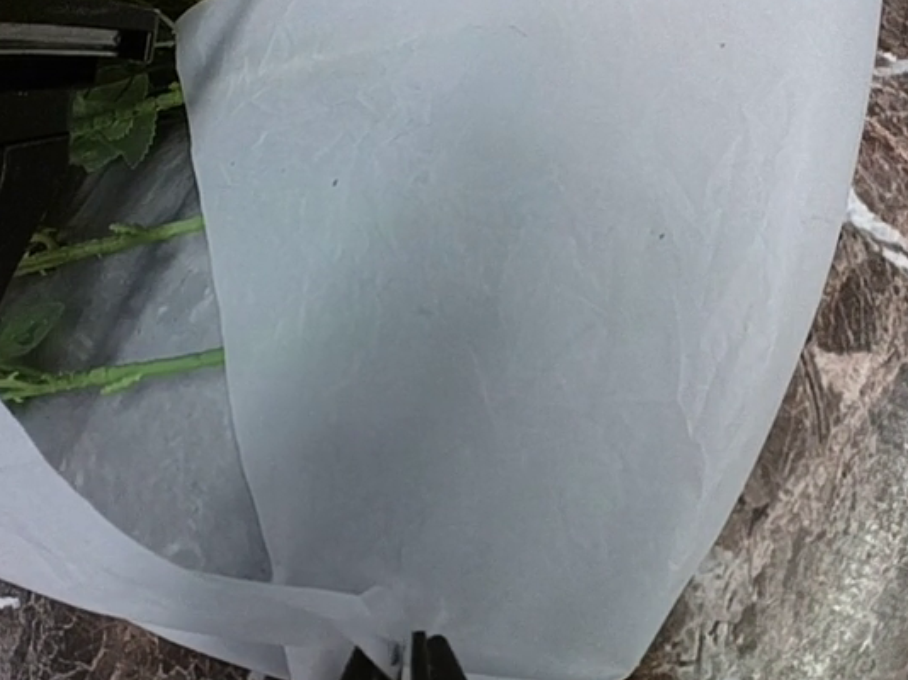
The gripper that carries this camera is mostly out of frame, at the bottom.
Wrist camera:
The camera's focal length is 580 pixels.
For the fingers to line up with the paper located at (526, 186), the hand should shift 3 cm to the right.
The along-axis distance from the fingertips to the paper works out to 8 cm.
